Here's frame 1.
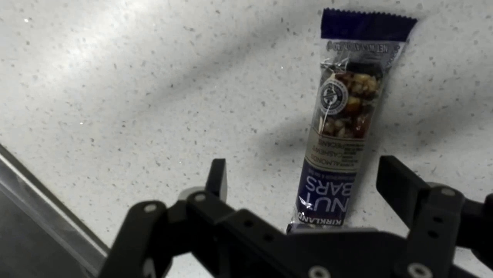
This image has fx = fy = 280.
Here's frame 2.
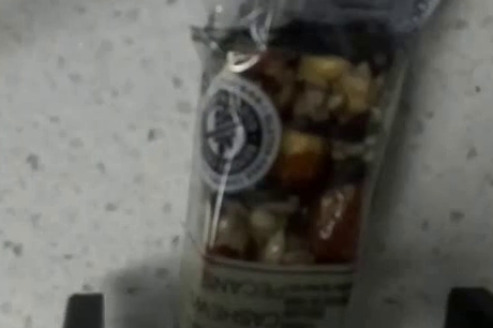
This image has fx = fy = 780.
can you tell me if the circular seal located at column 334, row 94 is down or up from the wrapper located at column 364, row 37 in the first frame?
down

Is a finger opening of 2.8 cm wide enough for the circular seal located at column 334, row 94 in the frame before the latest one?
Yes.

